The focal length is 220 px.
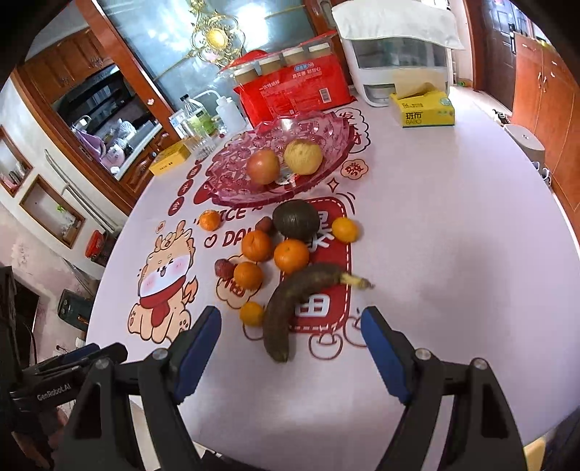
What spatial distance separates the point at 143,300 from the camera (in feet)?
1.247

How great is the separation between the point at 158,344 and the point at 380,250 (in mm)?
386

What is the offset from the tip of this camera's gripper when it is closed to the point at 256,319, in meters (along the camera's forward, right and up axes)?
(0.126, -0.042, -0.047)

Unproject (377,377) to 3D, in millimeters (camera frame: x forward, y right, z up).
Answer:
(194, 93, -136)

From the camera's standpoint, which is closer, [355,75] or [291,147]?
[291,147]

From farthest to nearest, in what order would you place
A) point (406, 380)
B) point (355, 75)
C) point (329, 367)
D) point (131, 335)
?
point (355, 75)
point (131, 335)
point (329, 367)
point (406, 380)

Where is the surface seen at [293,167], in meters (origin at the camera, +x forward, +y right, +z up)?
(0.356, 0.005, 0.138)

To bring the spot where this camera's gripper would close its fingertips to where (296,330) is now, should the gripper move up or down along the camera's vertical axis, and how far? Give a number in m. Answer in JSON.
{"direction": "down", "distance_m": 0.061}

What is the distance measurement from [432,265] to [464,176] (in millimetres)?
187

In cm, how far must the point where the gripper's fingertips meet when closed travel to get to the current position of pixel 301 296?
12.5

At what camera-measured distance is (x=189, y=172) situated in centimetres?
59.6

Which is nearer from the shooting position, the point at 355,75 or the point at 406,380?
the point at 406,380

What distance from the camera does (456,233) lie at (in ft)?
0.778

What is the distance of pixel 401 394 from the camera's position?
0.198 feet

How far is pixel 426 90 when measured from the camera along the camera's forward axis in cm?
31.6

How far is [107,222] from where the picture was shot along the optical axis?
1.212 meters

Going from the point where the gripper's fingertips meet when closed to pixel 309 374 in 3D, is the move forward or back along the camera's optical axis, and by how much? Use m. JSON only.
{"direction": "forward", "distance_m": 0.092}

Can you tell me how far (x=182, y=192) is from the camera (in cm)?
54.2

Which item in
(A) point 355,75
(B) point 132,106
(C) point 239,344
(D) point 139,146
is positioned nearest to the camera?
(C) point 239,344

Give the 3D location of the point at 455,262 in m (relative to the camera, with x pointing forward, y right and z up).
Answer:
(0.221, 0.205, -0.017)

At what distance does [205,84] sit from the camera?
0.584 meters

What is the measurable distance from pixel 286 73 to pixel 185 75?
1.420 ft

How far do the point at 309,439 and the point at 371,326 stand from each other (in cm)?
19.0

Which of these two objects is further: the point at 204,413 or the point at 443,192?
the point at 443,192

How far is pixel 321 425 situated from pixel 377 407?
2.50 inches

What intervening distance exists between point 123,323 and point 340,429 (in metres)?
0.473

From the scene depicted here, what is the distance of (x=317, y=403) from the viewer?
0.656 ft
